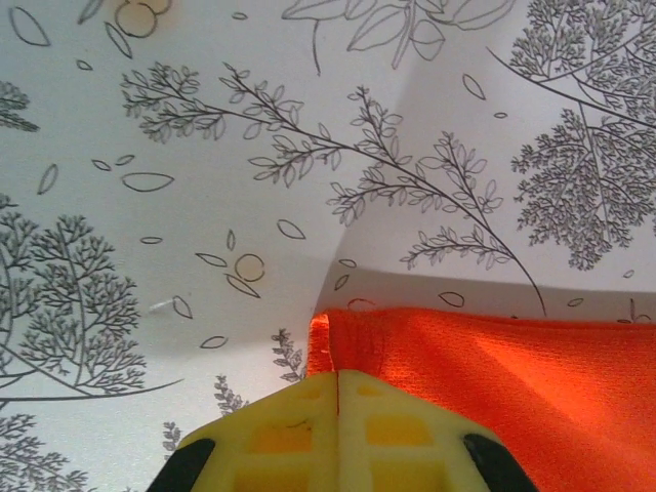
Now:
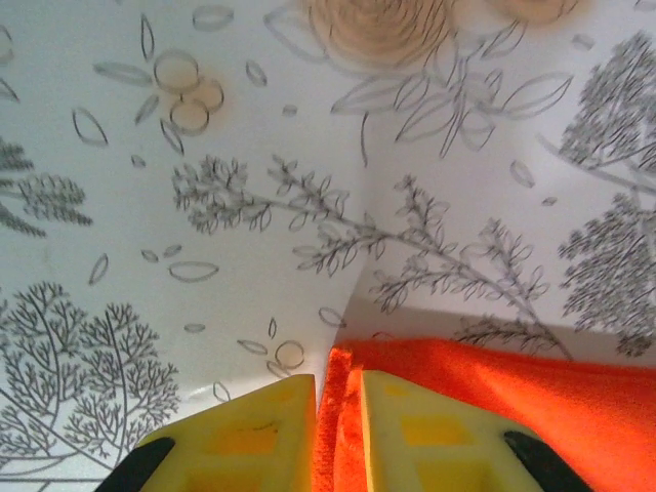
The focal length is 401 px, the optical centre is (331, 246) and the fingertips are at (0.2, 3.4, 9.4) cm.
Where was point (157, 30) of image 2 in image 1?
out of view
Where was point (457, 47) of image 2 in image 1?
out of view
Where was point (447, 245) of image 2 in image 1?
[402, 157]
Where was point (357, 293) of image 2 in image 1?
[315, 205]
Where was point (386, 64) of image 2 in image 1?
out of view
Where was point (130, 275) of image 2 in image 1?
[81, 185]
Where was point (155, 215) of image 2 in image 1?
[104, 123]
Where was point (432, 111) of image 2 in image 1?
[383, 20]
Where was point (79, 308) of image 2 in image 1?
[29, 219]
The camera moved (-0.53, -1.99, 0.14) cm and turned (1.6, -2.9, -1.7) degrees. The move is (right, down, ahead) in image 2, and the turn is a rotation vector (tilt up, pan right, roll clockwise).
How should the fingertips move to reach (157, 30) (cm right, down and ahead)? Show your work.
Match in image 1: out of view, so can't triangulate
Estimated depth ≈ 8.7 cm
Right of the camera = (x - centre x) × depth / focal length = (157 - 331) × 8.7 / 401 = -3.8 cm
Down from the camera = (y - centre y) × depth / focal length = (30 - 246) × 8.7 / 401 = -4.7 cm
Offset = (right, down, depth) - fingertips = (-3.8, -4.7, 8.7) - (0.2, 3.4, 9.4) = (-4.0, -8.1, -0.7) cm
Between the fingers? no
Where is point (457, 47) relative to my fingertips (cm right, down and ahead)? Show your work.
Match in image 1: out of view, so can't triangulate
Estimated depth ≈ 9.8 cm
Right of the camera = (x - centre x) × depth / focal length = (457 - 331) × 9.8 / 401 = 3.1 cm
Down from the camera = (y - centre y) × depth / focal length = (47 - 246) × 9.8 / 401 = -4.9 cm
Offset = (right, down, depth) - fingertips = (3.1, -4.9, 9.8) - (0.2, 3.4, 9.4) = (2.9, -8.3, 0.4) cm
Between the fingers? no
